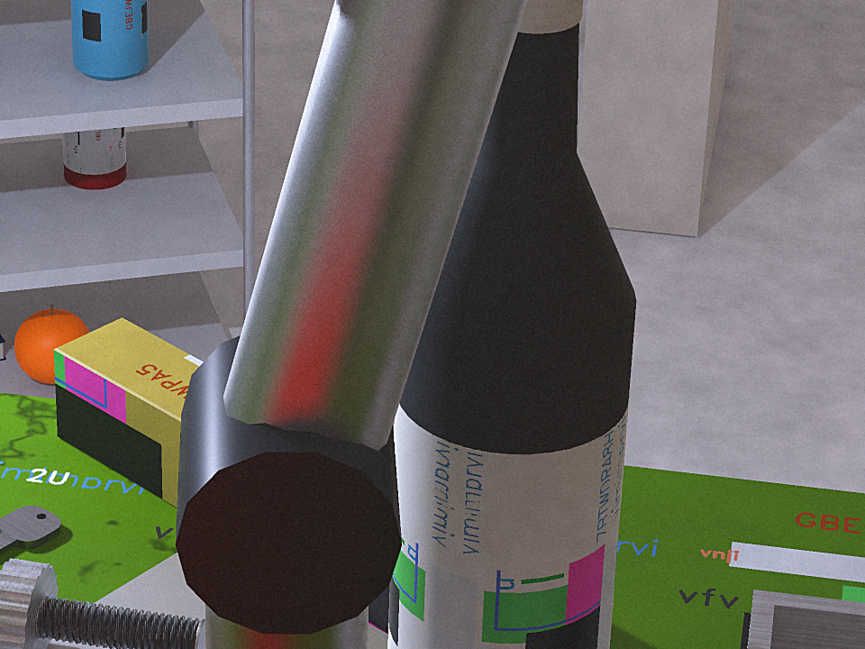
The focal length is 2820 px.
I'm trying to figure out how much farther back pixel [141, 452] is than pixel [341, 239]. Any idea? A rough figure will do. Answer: Close to 39 centimetres.
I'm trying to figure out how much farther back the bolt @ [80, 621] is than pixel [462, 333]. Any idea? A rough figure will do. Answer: Close to 14 centimetres.
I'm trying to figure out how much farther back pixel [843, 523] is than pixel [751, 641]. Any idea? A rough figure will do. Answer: Close to 16 centimetres.
